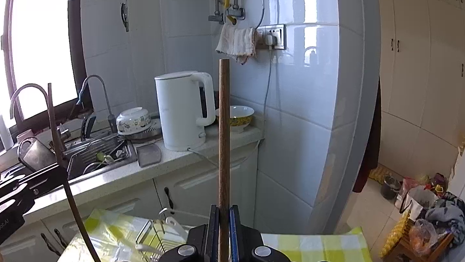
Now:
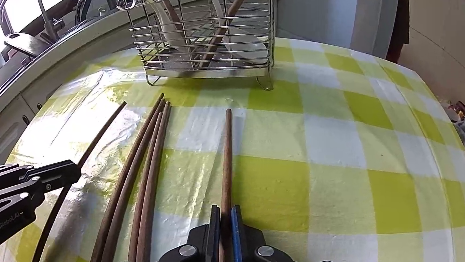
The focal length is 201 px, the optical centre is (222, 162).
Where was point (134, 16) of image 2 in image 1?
[136, 180]
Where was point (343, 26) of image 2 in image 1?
[311, 179]
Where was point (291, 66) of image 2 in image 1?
out of view
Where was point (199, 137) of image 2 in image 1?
out of view
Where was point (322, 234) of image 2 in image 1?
out of view
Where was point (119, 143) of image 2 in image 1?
out of view
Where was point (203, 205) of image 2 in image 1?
out of view
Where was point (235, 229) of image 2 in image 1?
on the gripper
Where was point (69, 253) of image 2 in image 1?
out of view
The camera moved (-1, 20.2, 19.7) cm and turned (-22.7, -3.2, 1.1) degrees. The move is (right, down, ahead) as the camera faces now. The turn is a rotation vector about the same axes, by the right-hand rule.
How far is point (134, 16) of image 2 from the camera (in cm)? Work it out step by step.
Match in image 1: (136, 180)
Lens distortion: too large to triangulate
Depth by eye ≈ 37.5 cm
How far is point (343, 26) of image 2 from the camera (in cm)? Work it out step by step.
Match in image 1: (311, 179)
Lens distortion: too large to triangulate
Depth by eye ≈ 41.1 cm
